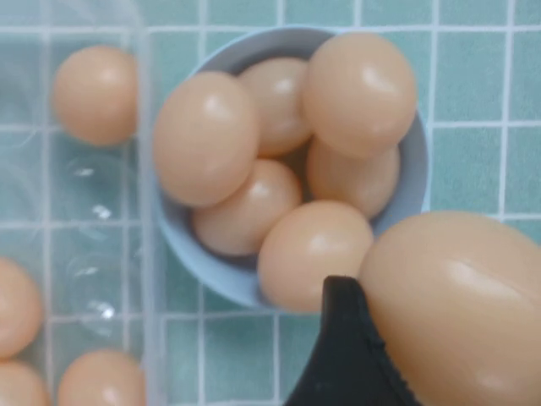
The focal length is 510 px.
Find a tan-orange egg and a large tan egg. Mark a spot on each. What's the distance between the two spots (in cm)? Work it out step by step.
Tan-orange egg: at (322, 240), depth ≈ 21.2 cm
Large tan egg: at (207, 124), depth ≈ 19.6 cm
Offset across the image ≈ 6.4 cm
Depth offset = 21.2 - 19.6 = 1.6 cm
Total distance = √(offset across the image² + depth offset²) = √(6.4² + 1.6²) = 6.6 cm
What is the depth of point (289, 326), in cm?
28.3
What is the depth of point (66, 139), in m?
0.271
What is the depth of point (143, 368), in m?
0.261
